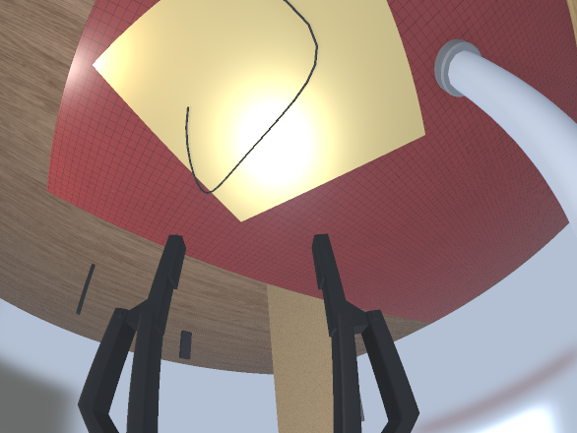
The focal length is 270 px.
- Which way, and how far, should the hand shift sideways to be centered on the point at (309, 85) (cm)? Roughly is fine. Use signs: + is right.
= +7
- How far do I need to slide sideways to line up with the point at (194, 190) (cm)? Roughly is fine. Count right as positive.
= -11
- What direction, left or right, puts the gripper in line with the point at (232, 18)?
= left
- If I'm looking through this camera, how far away is the point at (232, 18) (cm)? Roughly is fine.
= 26
